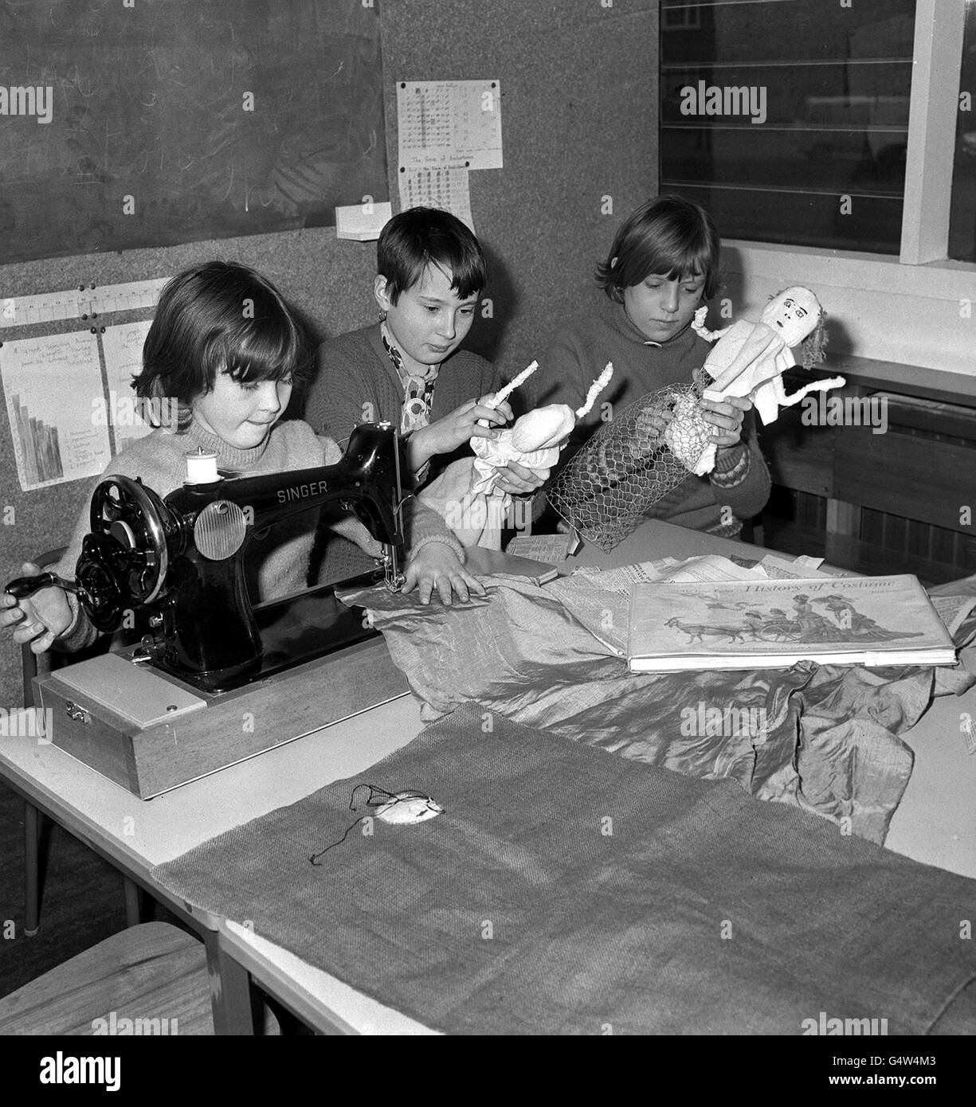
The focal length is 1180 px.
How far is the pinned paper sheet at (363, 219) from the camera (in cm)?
229.1
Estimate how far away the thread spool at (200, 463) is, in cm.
119.3
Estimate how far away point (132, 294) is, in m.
1.983
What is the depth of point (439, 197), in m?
2.457
